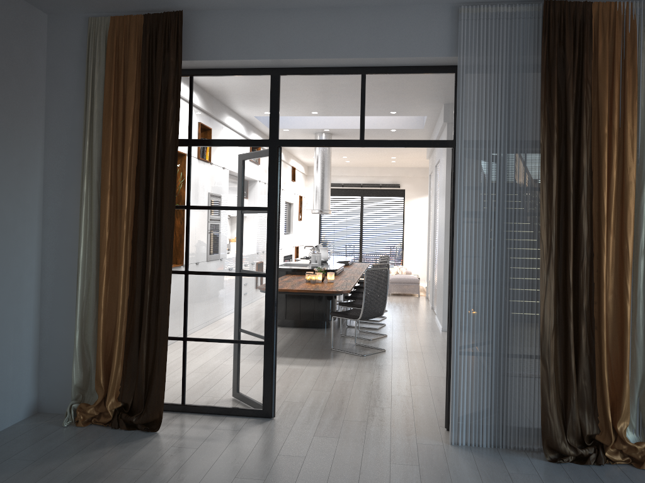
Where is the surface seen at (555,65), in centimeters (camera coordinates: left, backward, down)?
(-154, -370, -107)

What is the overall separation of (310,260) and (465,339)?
19.0ft

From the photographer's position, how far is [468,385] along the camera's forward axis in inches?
151

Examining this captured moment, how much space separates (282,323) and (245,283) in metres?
4.06

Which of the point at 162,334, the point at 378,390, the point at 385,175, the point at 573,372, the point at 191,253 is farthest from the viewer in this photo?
the point at 385,175

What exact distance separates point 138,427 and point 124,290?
0.99 m

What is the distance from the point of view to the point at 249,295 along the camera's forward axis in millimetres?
4326

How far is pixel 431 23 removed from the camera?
12.9 ft

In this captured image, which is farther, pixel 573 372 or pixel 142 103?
pixel 142 103

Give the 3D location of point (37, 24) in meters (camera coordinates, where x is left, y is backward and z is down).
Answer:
(2.14, -4.20, -1.53)

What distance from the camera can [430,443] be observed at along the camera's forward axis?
387 centimetres

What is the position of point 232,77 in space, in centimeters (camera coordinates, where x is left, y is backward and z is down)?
(70, -435, -117)

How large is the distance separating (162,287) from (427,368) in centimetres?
320

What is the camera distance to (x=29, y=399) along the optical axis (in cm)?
422

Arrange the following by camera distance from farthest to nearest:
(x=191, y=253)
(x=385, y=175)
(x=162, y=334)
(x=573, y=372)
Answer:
(x=385, y=175) → (x=191, y=253) → (x=162, y=334) → (x=573, y=372)

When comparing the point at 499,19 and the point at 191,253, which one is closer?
the point at 499,19

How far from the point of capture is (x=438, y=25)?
394 cm

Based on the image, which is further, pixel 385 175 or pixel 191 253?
pixel 385 175

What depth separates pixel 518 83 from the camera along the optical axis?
12.6 feet

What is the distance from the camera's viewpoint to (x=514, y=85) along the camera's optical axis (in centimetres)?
384

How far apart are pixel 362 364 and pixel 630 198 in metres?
3.35

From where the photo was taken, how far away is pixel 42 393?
4.30 metres

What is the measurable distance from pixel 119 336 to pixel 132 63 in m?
2.01
